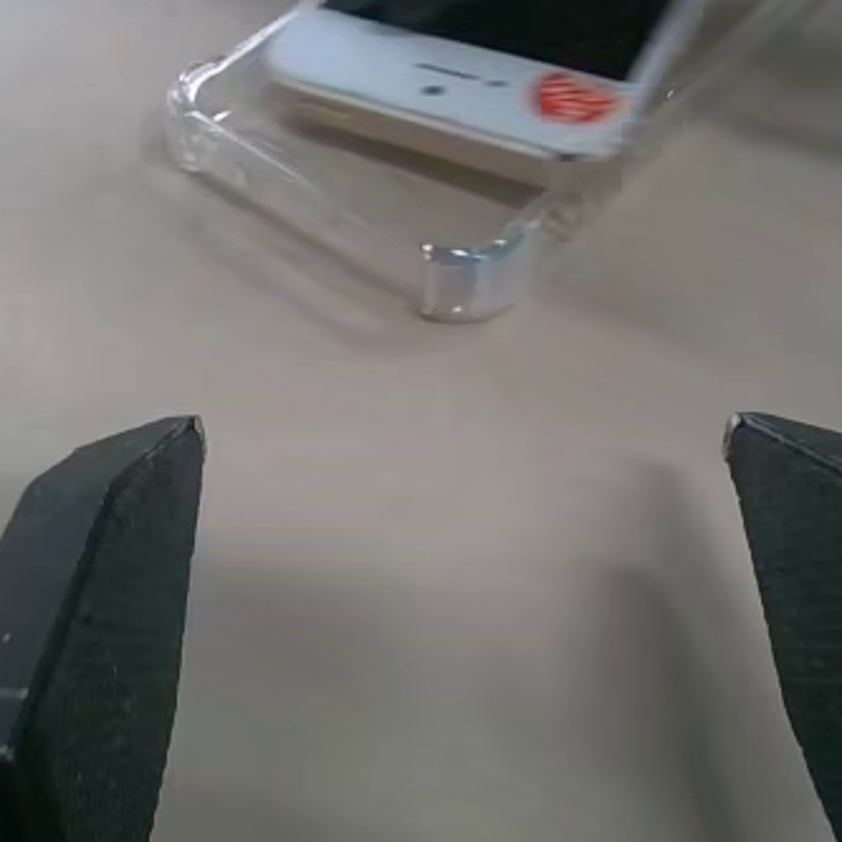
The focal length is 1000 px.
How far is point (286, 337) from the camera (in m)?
0.128
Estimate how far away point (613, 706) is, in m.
0.097
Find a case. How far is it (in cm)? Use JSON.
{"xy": [456, 238], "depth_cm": 13.8}
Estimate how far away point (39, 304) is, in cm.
13.1
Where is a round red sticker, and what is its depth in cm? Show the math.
Location: (567, 99)
Endpoints: (538, 91), (614, 110)
Span in the image = sqrt((614 - 538)^2 + (110 - 91)^2) = 78 px
Real span: about 1.1 cm
Depth = focal length * real span / span in the image = 1000 * 1.1 / 78 = 14.1 cm
